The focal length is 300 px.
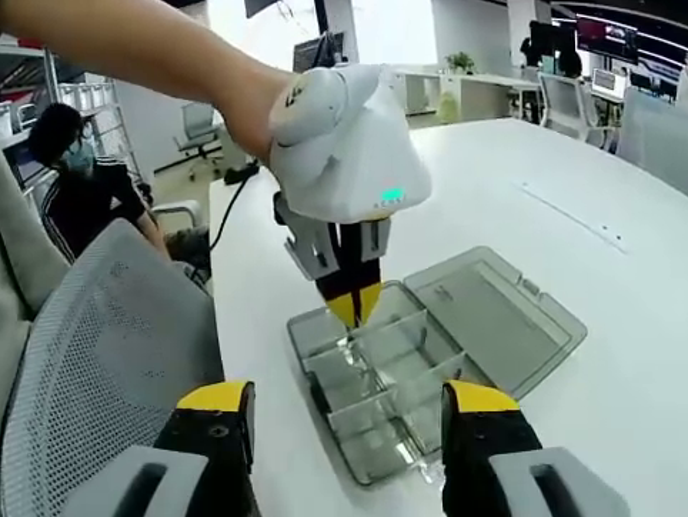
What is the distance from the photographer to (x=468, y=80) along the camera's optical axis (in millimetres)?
3206

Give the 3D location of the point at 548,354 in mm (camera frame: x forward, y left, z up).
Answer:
(229, -196, -93)

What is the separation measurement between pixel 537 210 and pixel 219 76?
1.690 feet

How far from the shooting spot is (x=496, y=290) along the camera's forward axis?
304 mm

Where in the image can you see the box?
(393, 382)

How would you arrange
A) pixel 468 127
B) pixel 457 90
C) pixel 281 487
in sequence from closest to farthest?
pixel 281 487, pixel 468 127, pixel 457 90

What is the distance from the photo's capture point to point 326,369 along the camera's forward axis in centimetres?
23.7

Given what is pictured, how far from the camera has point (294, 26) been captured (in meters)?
3.203

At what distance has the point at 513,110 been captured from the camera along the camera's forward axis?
11.550 feet

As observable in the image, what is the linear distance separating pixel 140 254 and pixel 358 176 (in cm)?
29.0

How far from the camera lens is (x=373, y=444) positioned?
208mm

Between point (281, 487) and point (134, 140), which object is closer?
point (281, 487)

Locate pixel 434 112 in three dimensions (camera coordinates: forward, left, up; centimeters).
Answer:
(434.2, -149.1, 236.8)

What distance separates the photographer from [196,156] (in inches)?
159.79

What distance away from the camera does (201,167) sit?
3656 millimetres

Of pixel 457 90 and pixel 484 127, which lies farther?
pixel 457 90

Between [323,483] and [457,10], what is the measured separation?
20.139 ft

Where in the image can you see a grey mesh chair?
(107,360)

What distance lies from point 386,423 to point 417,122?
4378mm
